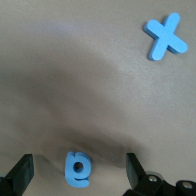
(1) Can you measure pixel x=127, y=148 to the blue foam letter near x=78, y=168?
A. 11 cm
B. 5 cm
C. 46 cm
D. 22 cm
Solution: B.
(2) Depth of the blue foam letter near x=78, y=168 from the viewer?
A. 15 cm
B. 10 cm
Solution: A.
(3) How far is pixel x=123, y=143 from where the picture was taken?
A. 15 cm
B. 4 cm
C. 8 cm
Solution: A.
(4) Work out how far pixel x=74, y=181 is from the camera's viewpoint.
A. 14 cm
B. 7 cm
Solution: A.
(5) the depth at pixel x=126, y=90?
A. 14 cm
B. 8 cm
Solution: A.
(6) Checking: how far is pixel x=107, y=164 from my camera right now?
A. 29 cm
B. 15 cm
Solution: B.
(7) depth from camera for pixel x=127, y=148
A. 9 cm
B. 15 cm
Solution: B.
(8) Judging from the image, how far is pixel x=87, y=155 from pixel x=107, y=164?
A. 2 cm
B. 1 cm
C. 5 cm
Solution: A.
